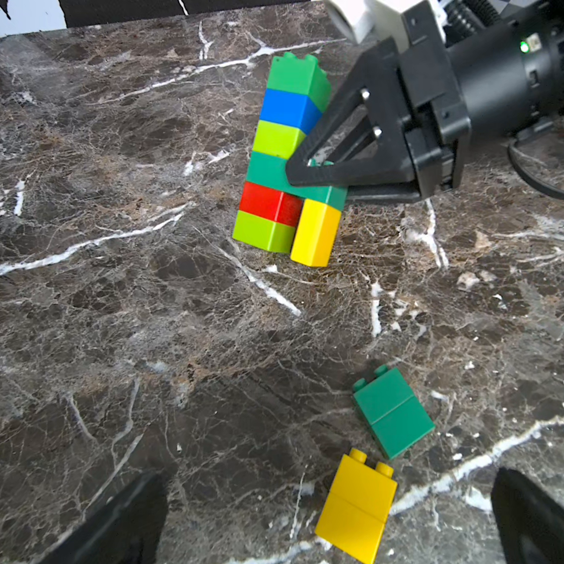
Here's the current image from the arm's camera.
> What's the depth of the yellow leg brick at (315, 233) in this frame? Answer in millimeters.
229 mm
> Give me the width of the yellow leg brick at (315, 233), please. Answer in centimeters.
2.8 cm
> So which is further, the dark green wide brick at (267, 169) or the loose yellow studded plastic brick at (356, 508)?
The dark green wide brick
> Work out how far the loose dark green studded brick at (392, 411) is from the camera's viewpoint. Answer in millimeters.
196 mm
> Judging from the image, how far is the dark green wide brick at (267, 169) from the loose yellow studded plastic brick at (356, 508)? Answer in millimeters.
198 mm
